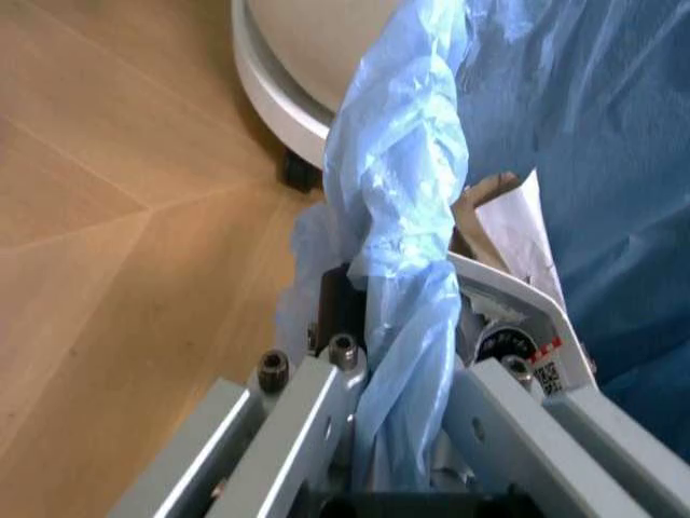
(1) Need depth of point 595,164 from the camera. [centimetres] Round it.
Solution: Roughly 19 cm
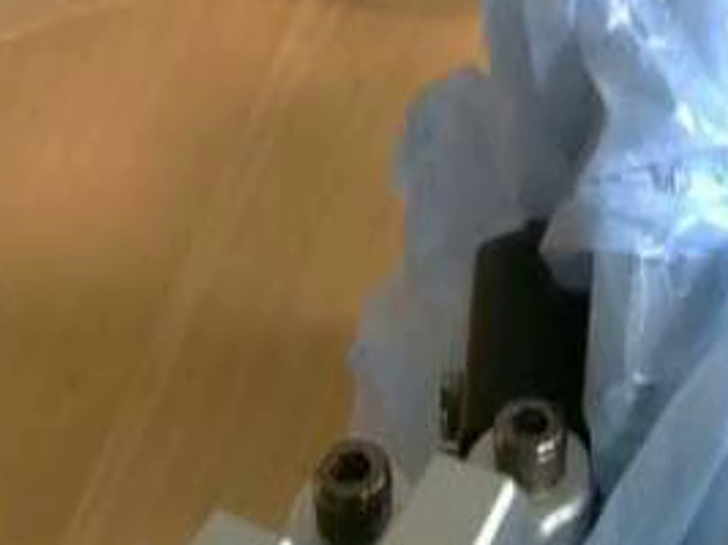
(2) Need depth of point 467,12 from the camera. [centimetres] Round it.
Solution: Roughly 51 cm
